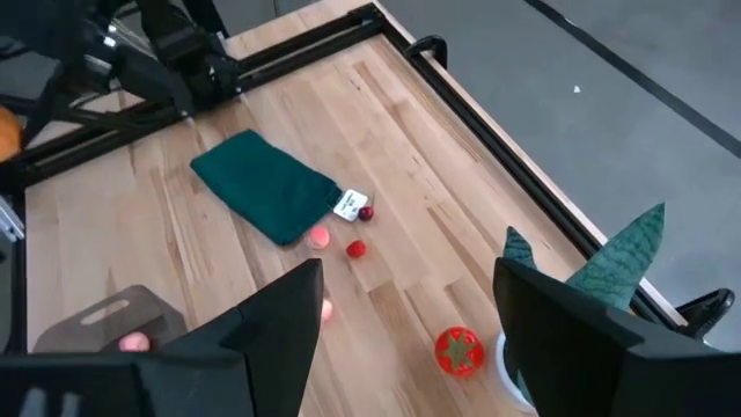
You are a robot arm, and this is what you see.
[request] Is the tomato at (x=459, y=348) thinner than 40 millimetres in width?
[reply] no
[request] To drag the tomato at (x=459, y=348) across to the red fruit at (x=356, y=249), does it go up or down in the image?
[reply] up
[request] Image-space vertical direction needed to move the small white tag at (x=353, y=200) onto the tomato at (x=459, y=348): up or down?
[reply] down
